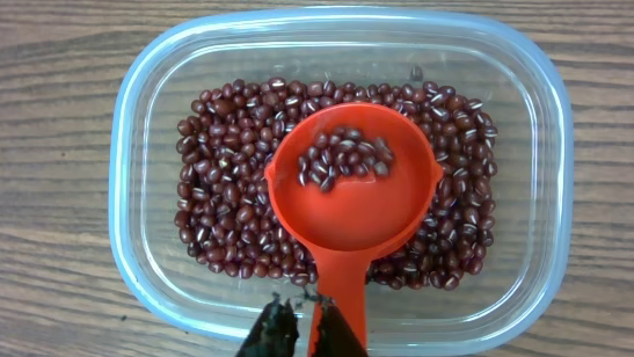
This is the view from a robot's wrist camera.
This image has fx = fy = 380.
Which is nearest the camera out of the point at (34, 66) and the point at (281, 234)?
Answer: the point at (281, 234)
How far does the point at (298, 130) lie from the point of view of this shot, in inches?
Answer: 6.2 inches
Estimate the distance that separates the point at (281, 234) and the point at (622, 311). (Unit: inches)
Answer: 6.8 inches
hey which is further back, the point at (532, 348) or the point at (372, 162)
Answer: the point at (532, 348)
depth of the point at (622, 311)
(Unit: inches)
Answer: 7.3 inches
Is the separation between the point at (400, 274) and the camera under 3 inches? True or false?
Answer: false
